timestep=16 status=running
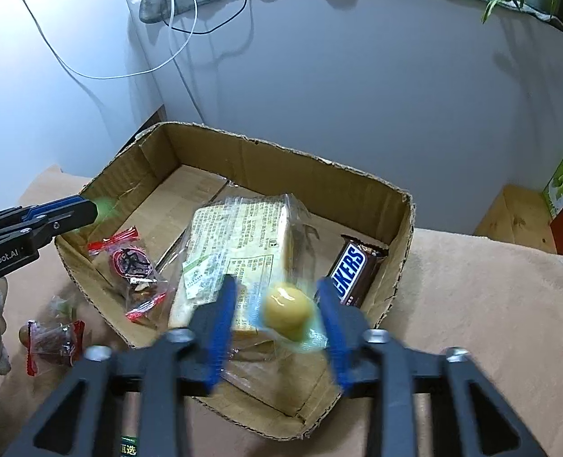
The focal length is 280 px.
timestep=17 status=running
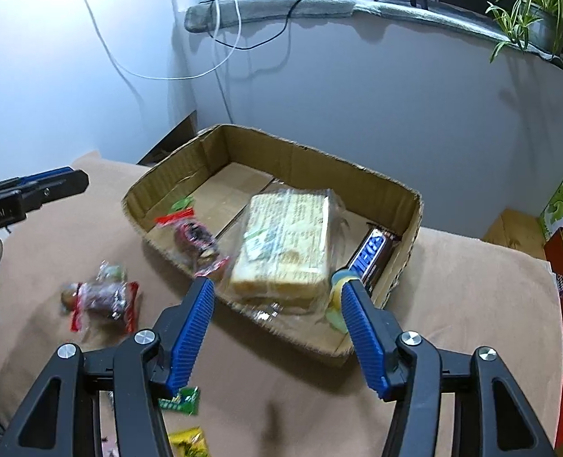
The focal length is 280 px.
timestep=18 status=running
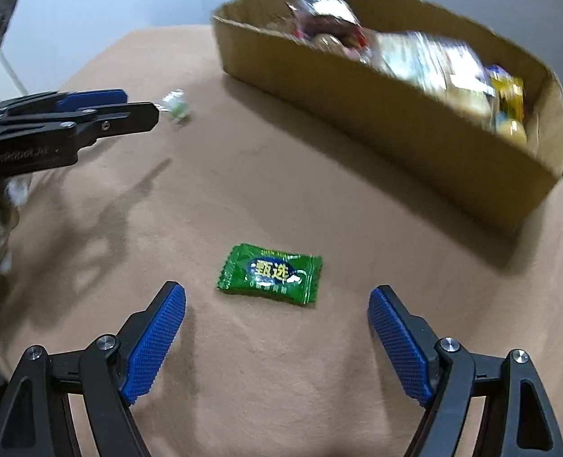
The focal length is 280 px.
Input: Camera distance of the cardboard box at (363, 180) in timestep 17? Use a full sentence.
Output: The camera sees the cardboard box at (363, 180) in timestep 17 at a depth of 0.266 m.
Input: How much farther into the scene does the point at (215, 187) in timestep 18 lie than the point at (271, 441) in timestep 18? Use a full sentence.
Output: With the point at (271, 441) in timestep 18 set to zero depth, the point at (215, 187) in timestep 18 sits at 0.065 m.
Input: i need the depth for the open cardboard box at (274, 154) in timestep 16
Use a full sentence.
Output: As far as I can tell, the open cardboard box at (274, 154) in timestep 16 is 0.219 m from the camera.
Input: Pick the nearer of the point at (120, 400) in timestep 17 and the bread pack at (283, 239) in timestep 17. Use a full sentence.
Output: Looking at the point at (120, 400) in timestep 17 and the bread pack at (283, 239) in timestep 17, the camera sits closer to the point at (120, 400) in timestep 17.
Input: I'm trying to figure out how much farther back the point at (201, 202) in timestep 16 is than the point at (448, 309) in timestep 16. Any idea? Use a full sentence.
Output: The depth of the point at (201, 202) in timestep 16 exceeds that of the point at (448, 309) in timestep 16 by 0.079 m.
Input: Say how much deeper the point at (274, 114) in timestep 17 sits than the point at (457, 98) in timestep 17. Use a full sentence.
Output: Taking the point at (457, 98) in timestep 17 as the reference, the point at (274, 114) in timestep 17 is farther away by 0.225 m.
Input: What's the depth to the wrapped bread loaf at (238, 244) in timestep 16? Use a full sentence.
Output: In camera coordinates, the wrapped bread loaf at (238, 244) in timestep 16 has a depth of 0.189 m.
